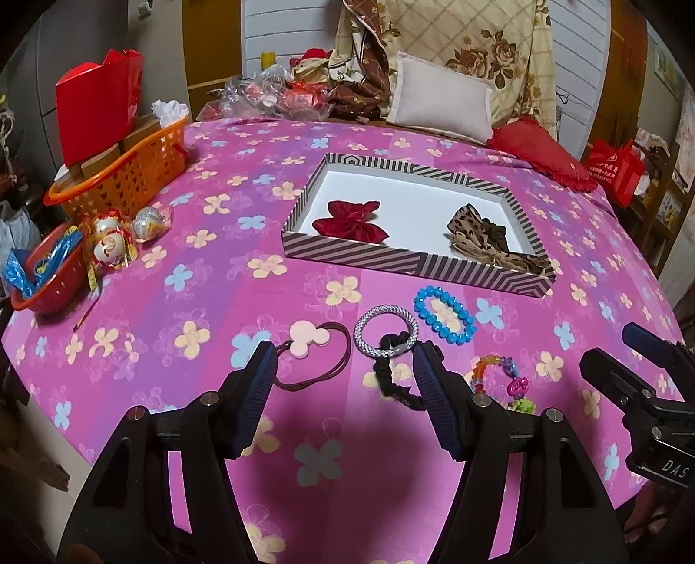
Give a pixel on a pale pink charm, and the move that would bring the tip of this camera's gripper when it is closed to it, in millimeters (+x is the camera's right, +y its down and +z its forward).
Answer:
[304, 335], offset (-34, 10, 99)

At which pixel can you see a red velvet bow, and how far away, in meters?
[349, 221], 0.311 meters

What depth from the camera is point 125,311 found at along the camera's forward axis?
234mm

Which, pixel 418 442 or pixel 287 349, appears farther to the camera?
pixel 287 349

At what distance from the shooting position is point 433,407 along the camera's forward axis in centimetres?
8.7

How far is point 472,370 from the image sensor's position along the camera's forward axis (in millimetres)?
216

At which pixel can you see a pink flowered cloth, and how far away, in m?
(182, 242), 0.313 m

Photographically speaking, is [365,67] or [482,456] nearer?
[482,456]

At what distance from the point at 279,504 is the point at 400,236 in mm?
313

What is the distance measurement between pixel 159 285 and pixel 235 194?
179 millimetres

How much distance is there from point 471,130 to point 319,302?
911 millimetres

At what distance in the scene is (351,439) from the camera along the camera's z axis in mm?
176

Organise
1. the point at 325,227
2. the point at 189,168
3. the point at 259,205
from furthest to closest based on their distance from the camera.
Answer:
the point at 189,168 > the point at 259,205 > the point at 325,227

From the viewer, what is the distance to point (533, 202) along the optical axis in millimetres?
454

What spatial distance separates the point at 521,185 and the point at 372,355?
580 millimetres

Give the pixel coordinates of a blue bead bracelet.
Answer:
[442,314]

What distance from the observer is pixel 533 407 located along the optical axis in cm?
18.2

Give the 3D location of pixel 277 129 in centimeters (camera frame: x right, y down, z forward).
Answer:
(-18.3, -42.7, 63.6)

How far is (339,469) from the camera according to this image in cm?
16.0

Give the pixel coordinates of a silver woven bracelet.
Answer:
(384, 332)

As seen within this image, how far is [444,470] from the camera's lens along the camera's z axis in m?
0.158

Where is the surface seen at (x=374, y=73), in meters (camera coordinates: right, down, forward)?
(0.112, -0.773, 0.759)

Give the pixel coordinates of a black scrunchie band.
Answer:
[396,376]
